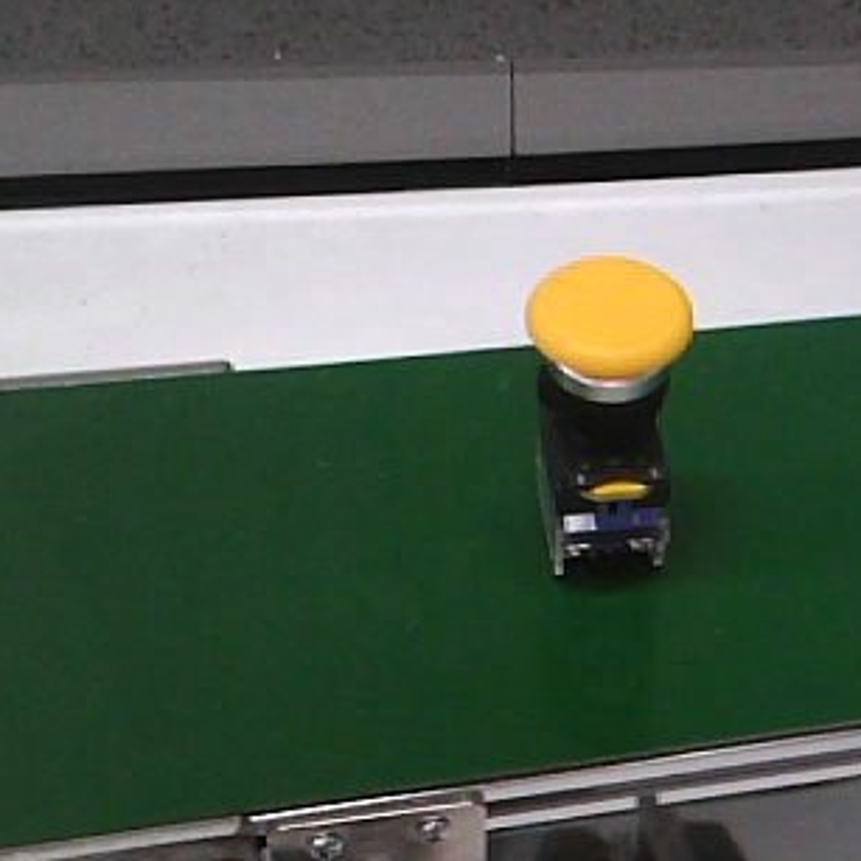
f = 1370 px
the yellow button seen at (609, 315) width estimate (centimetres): 3.6
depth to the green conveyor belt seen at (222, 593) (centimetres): 34.7
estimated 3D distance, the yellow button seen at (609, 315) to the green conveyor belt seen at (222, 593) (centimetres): 12.3
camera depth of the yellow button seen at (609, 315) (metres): 0.305
